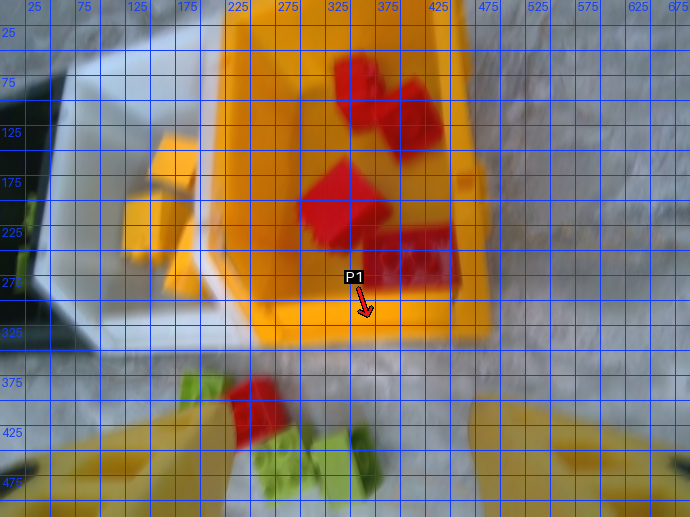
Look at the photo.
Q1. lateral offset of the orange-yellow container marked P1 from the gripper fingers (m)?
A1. right by 0.009

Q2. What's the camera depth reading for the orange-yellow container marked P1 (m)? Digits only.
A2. 0.202

